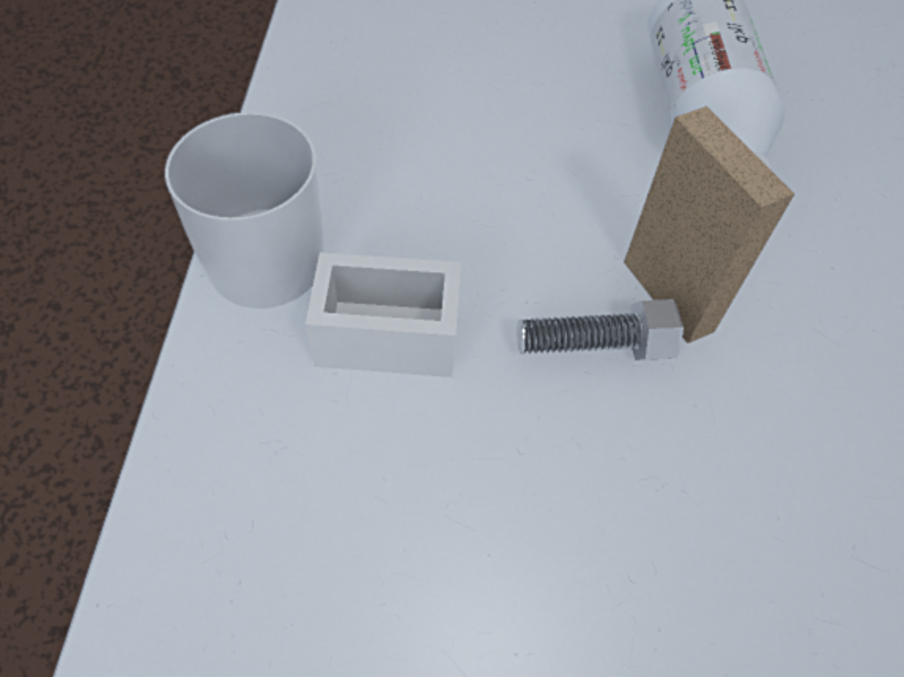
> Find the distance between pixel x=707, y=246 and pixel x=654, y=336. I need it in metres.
0.053
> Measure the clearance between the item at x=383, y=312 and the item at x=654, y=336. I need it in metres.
0.033
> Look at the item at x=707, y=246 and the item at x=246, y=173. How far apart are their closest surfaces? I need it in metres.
0.175
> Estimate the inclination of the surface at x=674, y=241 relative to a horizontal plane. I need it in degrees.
90
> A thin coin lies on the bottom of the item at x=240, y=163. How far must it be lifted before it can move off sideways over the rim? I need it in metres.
0.073
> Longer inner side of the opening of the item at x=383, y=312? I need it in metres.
0.060
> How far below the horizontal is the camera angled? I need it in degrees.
57
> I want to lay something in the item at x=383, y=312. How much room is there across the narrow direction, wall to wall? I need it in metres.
0.031
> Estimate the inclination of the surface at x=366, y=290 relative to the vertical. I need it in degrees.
0
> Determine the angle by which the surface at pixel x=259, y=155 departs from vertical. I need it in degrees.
2
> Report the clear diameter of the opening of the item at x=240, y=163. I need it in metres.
0.075
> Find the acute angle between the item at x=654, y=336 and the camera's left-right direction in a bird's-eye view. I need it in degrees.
4
